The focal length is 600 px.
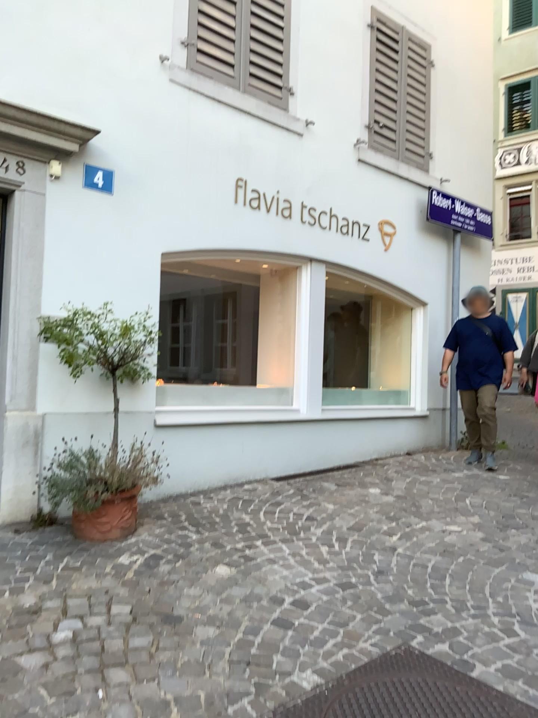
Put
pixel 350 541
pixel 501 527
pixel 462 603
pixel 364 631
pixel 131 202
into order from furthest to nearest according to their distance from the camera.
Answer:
pixel 131 202 > pixel 501 527 > pixel 350 541 > pixel 462 603 > pixel 364 631

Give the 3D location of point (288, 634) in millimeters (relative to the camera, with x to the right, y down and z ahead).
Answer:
(82, 1113, 2359)

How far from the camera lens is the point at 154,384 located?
13.1 feet

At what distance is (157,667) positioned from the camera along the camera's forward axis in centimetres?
208

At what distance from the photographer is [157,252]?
4.14 metres

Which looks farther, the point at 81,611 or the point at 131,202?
the point at 131,202

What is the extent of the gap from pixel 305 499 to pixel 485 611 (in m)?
1.70

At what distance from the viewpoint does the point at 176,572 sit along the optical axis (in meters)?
2.92

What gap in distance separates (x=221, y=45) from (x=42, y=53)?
4.81 feet

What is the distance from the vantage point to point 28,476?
351cm

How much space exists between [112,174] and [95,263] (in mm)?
615

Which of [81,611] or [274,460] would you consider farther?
[274,460]

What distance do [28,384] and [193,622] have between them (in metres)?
1.84

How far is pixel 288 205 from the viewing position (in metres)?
4.96

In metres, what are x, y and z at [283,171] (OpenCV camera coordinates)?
(0.13, -1.49, 4.96)

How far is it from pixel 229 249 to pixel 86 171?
1.18 metres

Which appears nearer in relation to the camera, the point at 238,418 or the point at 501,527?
the point at 501,527

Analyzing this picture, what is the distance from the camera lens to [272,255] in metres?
4.78

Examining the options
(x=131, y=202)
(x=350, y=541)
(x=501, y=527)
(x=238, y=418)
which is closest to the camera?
(x=350, y=541)

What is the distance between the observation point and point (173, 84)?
4.24m

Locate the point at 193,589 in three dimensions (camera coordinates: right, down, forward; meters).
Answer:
(-0.34, 1.08, 2.73)

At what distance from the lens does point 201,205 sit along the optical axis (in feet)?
14.5

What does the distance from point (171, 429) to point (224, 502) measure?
63cm
